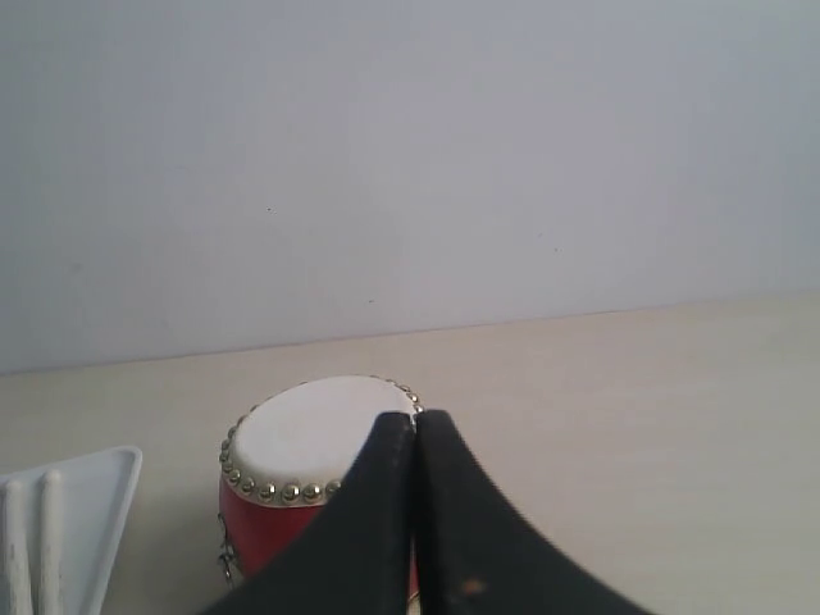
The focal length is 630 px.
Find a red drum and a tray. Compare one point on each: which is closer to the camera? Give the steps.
Red drum: at (301, 463), depth ~ 32.6 cm
Tray: at (90, 514), depth ~ 48.6 cm
Comparison: 32.6 < 48.6
Closer: red drum
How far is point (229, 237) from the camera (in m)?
0.683
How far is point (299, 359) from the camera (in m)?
0.690
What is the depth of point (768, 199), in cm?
63.3
